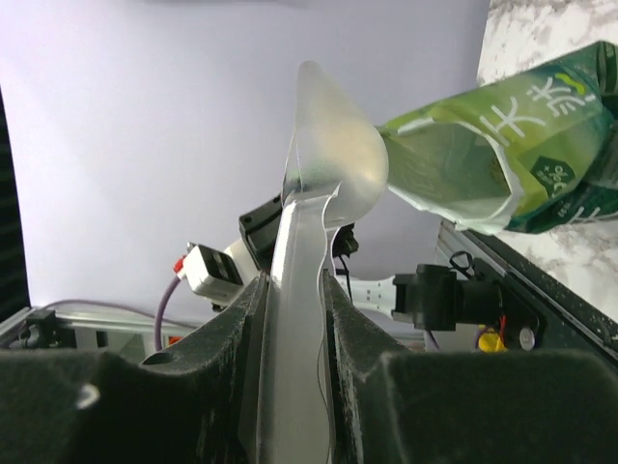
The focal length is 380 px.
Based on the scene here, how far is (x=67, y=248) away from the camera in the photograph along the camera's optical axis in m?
0.837

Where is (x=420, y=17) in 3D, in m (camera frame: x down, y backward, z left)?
(-0.392, -0.682, -0.198)

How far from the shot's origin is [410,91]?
72.1 centimetres

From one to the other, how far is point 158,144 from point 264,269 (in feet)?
1.789

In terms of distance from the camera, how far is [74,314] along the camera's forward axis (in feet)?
2.852

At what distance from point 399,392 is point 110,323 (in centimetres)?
96.6

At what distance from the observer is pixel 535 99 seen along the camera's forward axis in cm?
25.0

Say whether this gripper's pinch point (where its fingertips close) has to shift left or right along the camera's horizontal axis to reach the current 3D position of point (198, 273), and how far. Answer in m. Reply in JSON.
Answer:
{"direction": "left", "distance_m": 0.089}

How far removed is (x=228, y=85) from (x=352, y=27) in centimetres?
25.6

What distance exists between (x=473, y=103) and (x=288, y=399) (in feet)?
0.778

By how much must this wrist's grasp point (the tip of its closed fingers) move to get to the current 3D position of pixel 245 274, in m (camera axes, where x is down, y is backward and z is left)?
(0.018, -0.210, 0.056)

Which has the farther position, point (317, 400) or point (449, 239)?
point (449, 239)

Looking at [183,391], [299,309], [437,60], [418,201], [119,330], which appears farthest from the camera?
[119,330]

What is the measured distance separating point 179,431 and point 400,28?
2.538 ft

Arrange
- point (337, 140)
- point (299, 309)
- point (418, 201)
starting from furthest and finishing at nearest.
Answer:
point (418, 201)
point (337, 140)
point (299, 309)

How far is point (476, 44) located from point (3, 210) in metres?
2.054

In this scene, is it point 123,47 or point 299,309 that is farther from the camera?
point 123,47

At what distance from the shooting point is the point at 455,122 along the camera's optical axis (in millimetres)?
258

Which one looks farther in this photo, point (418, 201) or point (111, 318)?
point (111, 318)

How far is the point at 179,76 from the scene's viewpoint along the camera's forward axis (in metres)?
0.720

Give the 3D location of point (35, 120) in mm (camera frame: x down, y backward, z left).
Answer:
(-228, -752, 555)

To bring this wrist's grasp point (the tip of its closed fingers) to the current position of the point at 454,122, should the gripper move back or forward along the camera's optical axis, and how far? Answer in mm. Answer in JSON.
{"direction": "forward", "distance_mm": 109}

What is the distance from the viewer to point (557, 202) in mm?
296

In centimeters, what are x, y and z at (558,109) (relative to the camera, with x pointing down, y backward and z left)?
(-8.1, -24.6, -16.2)

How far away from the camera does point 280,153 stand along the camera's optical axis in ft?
2.499

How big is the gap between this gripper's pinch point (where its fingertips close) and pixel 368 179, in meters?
0.063

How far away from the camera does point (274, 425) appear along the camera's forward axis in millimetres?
101
